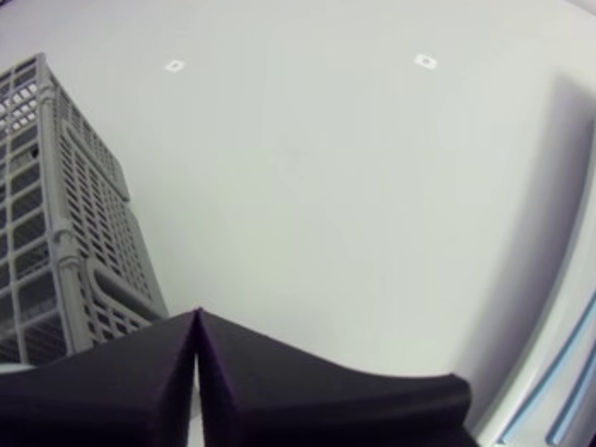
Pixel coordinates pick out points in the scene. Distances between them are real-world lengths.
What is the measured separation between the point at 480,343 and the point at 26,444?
0.719 feet

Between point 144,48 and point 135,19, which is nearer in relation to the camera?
point 144,48

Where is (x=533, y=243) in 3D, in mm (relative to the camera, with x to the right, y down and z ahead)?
(158, 13, 222)

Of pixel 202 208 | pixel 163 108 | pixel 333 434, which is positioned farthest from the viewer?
pixel 163 108

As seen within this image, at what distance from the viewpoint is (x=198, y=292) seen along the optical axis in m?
0.229

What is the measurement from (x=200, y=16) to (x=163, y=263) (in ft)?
0.973

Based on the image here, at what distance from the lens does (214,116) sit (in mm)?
299

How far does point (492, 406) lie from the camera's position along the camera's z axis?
0.152 meters

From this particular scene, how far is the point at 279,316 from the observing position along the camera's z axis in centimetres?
21.9

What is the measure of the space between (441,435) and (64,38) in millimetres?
580

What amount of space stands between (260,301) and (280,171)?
0.092 metres

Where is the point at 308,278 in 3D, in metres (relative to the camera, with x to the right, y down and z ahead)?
(0.007, 0.032, 0.228)

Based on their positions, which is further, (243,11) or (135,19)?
(135,19)

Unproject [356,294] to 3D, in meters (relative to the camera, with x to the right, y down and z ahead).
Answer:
(0.034, 0.040, 0.221)

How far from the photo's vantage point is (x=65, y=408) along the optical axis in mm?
34

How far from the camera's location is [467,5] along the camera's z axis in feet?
1.134

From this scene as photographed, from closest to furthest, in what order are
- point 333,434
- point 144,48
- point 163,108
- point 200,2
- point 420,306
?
point 333,434 < point 420,306 < point 163,108 < point 144,48 < point 200,2

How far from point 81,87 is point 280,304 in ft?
1.047

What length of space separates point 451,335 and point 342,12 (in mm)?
312

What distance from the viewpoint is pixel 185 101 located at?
0.313 m

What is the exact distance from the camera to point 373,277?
22.4 centimetres

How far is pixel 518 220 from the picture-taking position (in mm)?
230

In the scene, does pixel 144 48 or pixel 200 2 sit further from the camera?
pixel 200 2
